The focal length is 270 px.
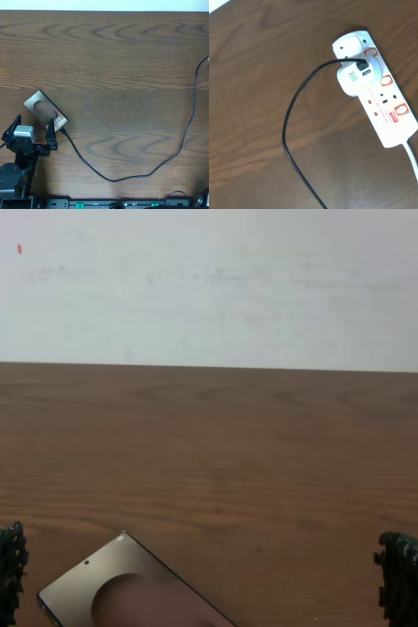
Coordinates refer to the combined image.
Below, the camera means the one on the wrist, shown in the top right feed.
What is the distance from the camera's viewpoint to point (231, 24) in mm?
576

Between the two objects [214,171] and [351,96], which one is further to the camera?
[214,171]

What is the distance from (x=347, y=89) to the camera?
1.421 ft

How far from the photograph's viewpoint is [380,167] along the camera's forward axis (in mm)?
454

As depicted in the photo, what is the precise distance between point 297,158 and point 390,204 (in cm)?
18.1

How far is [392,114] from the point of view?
43.4 cm

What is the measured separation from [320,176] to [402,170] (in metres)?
0.143

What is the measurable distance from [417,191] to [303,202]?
200 millimetres

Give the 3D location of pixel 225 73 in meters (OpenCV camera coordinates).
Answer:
(-0.185, -0.065, 0.567)

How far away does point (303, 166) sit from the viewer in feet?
1.619

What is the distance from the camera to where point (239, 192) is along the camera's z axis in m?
0.526

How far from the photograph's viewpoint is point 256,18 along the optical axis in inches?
22.04

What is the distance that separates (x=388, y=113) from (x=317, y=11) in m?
0.239

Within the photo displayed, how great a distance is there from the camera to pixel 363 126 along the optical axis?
47.0 cm

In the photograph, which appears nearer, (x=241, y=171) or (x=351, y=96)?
(x=351, y=96)

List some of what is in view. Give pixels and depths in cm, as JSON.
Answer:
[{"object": "white socket", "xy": [381, 97], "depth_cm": 44.2}, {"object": "black plug", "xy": [362, 66], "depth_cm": 42.3}]

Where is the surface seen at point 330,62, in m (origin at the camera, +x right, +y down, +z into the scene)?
(0.032, -0.077, 0.499)

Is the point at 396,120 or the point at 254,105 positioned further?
the point at 254,105
